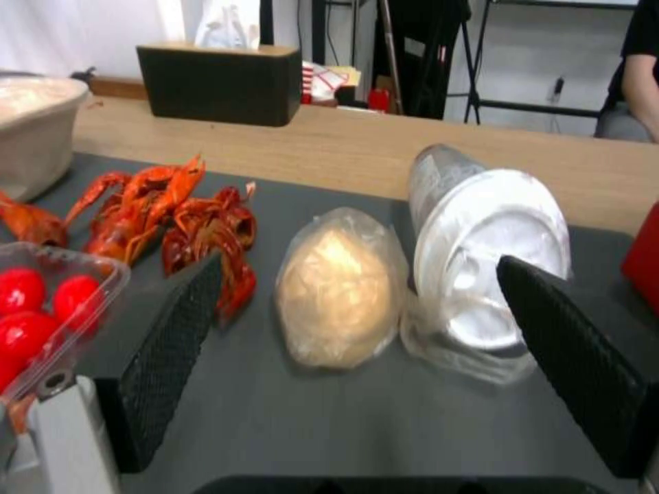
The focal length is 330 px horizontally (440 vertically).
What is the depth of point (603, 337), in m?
0.08
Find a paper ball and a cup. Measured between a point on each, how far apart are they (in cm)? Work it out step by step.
Paper ball: at (340, 287), depth ≈ 20.1 cm
Cup: at (480, 241), depth ≈ 18.3 cm
Difference in the image plane ≈ 8.0 cm
Depth difference = 20.1 - 18.3 = 1.8 cm
Distance = √(difference in the image plane² + depth difference²) = √(8.0² + 1.8²) = 8.2 cm
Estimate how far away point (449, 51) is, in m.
1.82
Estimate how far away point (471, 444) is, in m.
0.18
